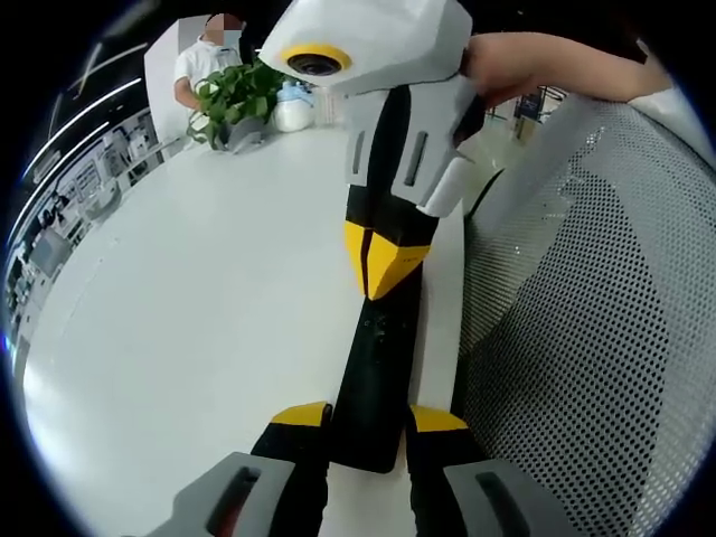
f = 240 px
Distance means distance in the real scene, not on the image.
Q: Estimate the distance that separates point <231, 201> and point <359, 107>.
A: 259 mm.
Q: distance from camera to point <242, 265>?
A: 199 mm.
Q: Could you figure out which of point <231, 201> and point <260, 415> is farther away?
A: Point <231, 201>.
